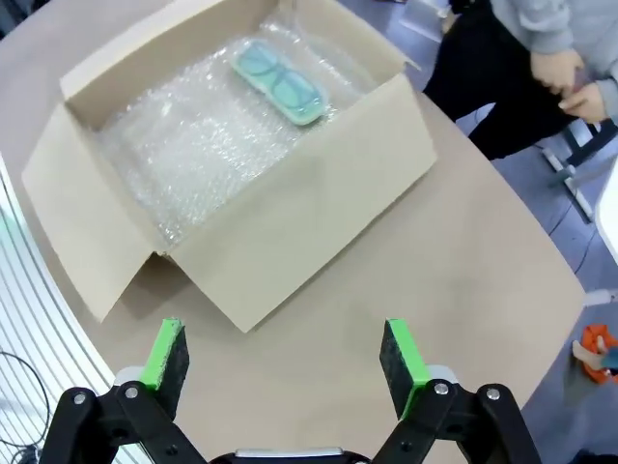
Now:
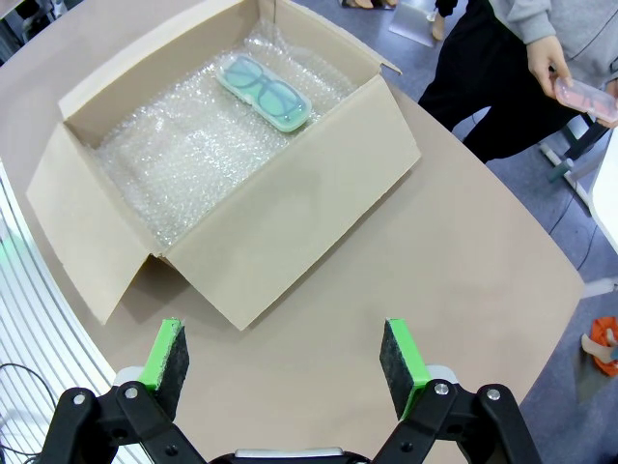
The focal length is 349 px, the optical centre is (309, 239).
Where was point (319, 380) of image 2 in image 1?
[321, 385]
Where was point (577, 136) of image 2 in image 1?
[580, 144]
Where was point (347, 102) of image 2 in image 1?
[368, 100]
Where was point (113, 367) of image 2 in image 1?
[108, 363]
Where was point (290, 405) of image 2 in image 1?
[291, 409]
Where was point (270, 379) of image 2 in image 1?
[272, 382]
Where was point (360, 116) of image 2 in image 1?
[381, 115]
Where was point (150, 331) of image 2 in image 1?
[149, 328]
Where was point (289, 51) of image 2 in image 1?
[306, 40]
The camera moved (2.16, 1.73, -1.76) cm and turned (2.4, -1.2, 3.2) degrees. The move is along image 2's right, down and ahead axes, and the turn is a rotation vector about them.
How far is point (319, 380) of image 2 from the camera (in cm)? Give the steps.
Same point in image 1: (321, 385)
Lens distortion: too large to triangulate
Depth by eye ≈ 40.0 cm
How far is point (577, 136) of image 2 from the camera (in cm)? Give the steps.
Same point in image 1: (580, 144)
Lens distortion: too large to triangulate
Depth by eye ≈ 158.8 cm
